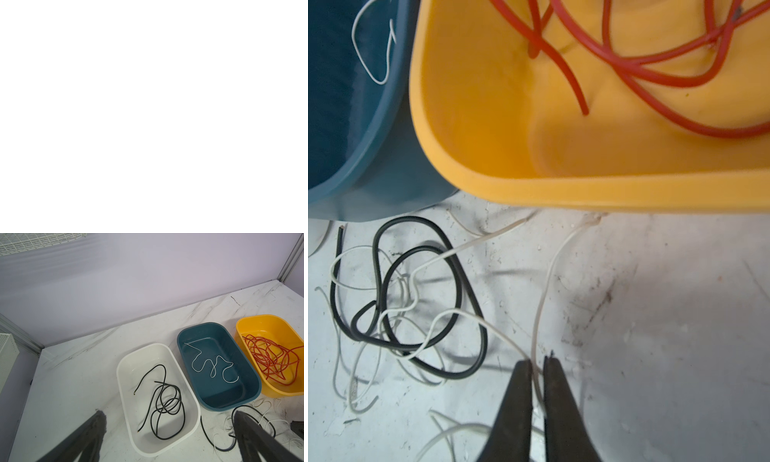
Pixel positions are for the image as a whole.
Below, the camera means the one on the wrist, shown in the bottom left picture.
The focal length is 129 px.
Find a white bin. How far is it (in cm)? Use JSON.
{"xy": [130, 360], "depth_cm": 39.2}
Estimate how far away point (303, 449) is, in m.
0.286
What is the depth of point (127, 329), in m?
0.532
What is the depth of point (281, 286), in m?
0.619
